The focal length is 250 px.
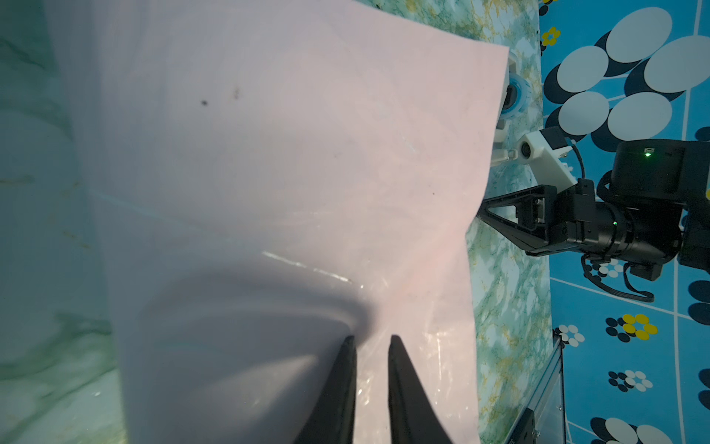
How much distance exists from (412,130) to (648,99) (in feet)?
1.906

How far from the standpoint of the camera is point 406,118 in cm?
10.0

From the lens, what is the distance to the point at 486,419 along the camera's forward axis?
0.328m

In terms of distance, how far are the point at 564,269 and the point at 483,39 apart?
0.483 m

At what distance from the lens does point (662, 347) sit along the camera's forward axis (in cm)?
45.2

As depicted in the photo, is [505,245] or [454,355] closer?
[454,355]

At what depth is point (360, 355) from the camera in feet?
0.363

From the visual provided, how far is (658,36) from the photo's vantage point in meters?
0.408

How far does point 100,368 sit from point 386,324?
0.120 meters

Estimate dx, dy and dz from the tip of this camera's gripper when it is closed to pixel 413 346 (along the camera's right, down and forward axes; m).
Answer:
(0.023, 0.015, 0.031)

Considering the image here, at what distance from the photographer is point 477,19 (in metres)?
0.315

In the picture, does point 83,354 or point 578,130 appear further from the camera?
point 578,130

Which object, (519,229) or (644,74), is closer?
(519,229)

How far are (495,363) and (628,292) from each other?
347 mm

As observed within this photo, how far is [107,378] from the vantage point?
10.4 centimetres

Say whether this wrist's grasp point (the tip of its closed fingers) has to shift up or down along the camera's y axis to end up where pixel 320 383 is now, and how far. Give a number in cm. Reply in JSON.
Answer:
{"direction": "down", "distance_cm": 2.6}

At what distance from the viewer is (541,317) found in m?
0.480

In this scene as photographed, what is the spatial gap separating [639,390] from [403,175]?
72.2 centimetres

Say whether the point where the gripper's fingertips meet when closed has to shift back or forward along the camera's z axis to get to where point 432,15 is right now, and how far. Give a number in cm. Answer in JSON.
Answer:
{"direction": "forward", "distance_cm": 15.1}

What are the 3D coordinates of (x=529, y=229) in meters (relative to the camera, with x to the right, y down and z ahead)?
(0.170, 0.024, 0.267)

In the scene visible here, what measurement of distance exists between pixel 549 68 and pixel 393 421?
66.4cm

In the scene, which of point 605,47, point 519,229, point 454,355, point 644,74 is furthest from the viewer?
point 605,47

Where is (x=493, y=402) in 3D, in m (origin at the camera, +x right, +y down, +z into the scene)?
(0.168, 0.253, 0.342)

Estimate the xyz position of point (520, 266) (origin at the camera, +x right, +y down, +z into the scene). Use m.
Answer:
(0.246, 0.094, 0.410)

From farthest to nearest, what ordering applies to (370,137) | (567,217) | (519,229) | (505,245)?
(505,245) → (519,229) → (567,217) → (370,137)

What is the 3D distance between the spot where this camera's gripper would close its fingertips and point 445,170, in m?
0.078

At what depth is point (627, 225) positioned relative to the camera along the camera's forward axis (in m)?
0.254
